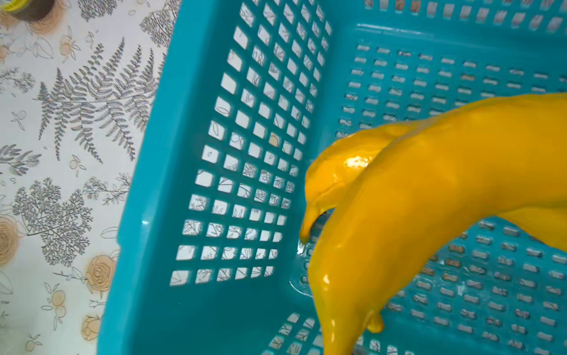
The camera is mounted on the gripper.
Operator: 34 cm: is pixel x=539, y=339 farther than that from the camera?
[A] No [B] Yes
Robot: A
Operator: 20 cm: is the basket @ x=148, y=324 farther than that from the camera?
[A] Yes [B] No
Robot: B
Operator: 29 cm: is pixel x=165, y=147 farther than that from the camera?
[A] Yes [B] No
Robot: B
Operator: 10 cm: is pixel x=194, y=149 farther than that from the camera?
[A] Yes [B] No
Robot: A
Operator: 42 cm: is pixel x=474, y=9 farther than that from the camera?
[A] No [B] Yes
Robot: A
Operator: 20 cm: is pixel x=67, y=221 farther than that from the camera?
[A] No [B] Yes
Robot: B
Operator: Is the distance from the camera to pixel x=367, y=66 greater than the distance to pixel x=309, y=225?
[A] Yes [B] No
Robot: A
